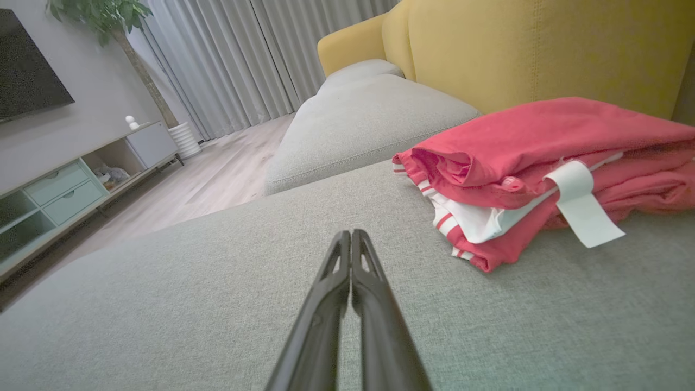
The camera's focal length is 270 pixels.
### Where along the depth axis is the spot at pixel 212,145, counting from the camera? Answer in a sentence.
The spot at pixel 212,145 sits about 329.8 cm away.

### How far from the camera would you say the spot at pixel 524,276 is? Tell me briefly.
17.7 cm.

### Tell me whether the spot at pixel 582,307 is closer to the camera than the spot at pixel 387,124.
Yes.

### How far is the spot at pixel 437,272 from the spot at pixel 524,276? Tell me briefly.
Roughly 5.6 cm in a straight line.

